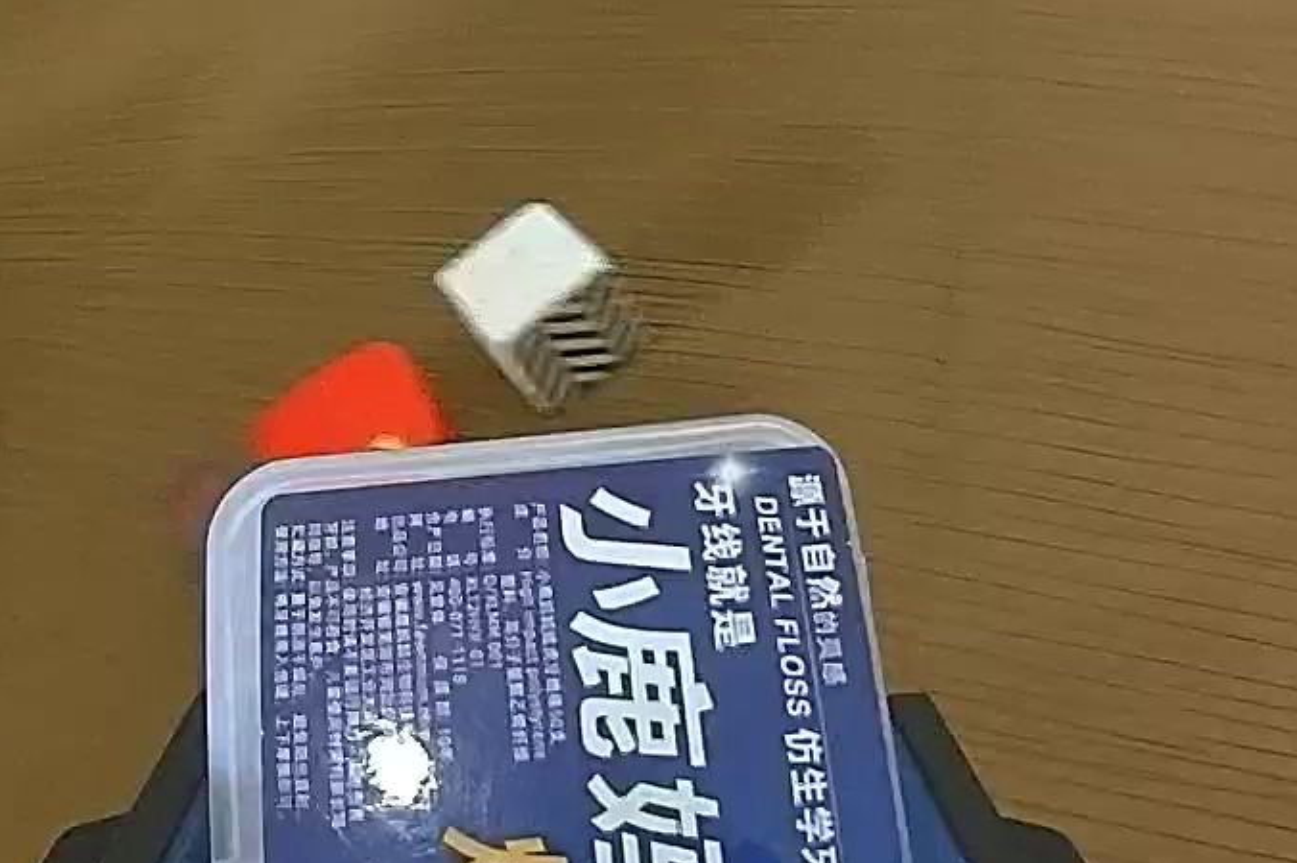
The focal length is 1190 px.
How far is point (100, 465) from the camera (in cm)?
31.6
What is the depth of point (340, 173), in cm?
34.0
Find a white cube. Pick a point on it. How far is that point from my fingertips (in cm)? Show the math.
Where the fingertips would meet: at (549, 738), depth: about 12.9 cm
White cube: at (549, 307), depth: about 24.7 cm
Forward = object depth - fingertip depth = 24.7 - 12.9 = 11.8 cm
Right of the fingertips: about 0.1 cm
Down from the fingertips: about -5.8 cm
Total distance = sqrt(forward^2 + right^2 + down^2) = sqrt(11.8^2 + 0.1^2 + (-5.8)^2) = 13.1 cm
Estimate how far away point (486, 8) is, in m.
0.358
